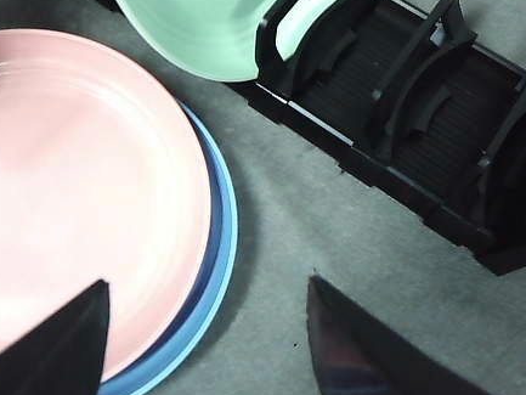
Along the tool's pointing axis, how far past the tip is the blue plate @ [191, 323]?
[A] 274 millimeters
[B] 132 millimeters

[B]

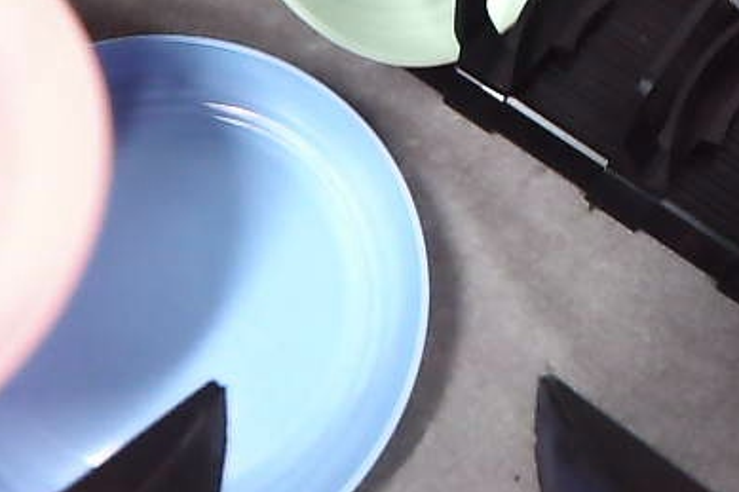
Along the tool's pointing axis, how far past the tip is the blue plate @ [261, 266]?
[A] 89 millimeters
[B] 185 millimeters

[B]

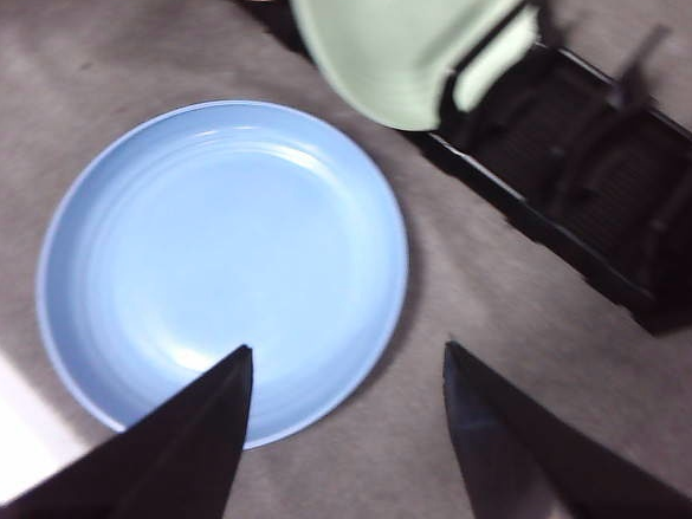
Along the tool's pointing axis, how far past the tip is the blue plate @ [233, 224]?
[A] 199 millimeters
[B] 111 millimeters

[A]

